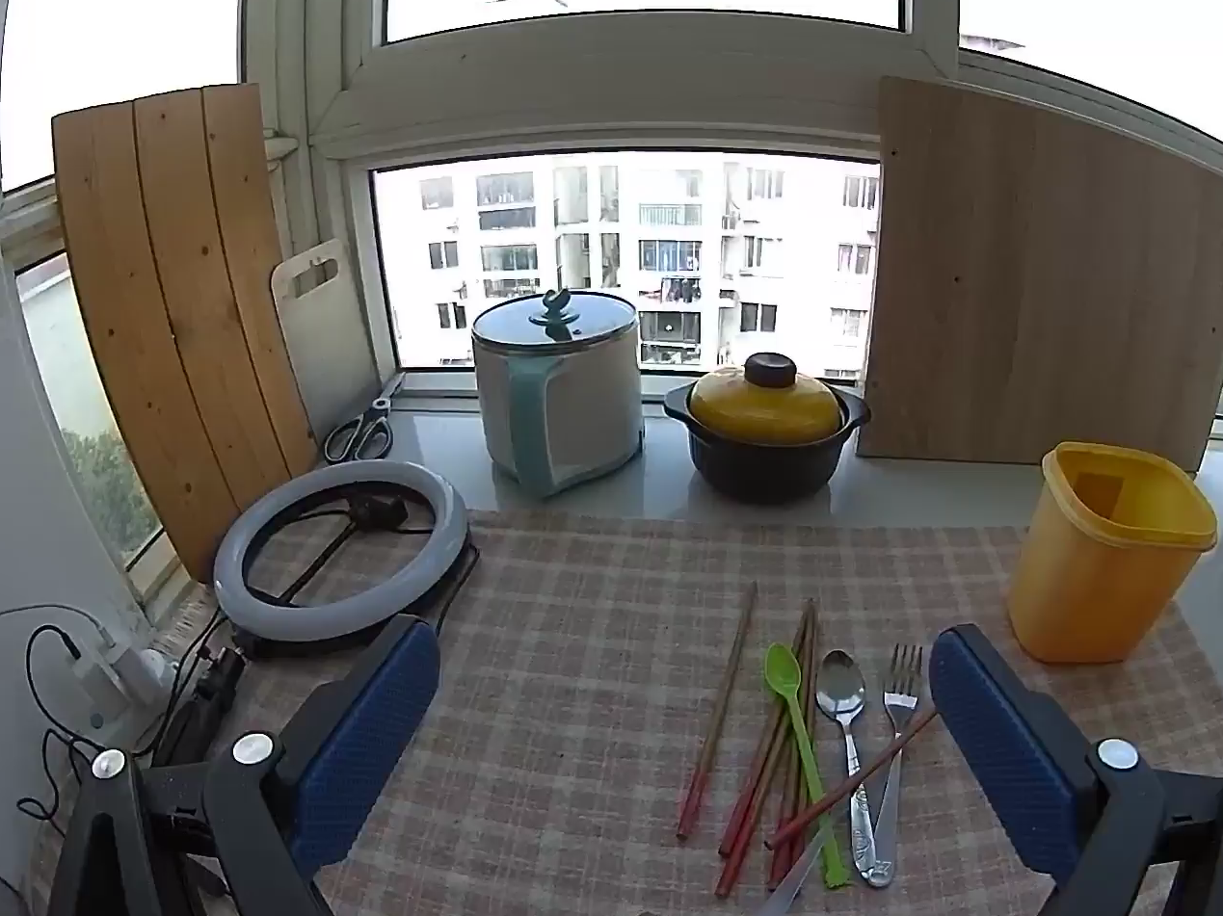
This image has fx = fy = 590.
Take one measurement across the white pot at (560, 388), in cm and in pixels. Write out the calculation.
Real span: about 15.8 cm
Edges: (480, 403), (640, 383)
Span in pixels = sqrt((640 - 480)^2 + (403 - 383)^2) = 161 px
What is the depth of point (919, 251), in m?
0.538
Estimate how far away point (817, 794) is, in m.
0.298
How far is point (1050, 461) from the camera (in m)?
0.368
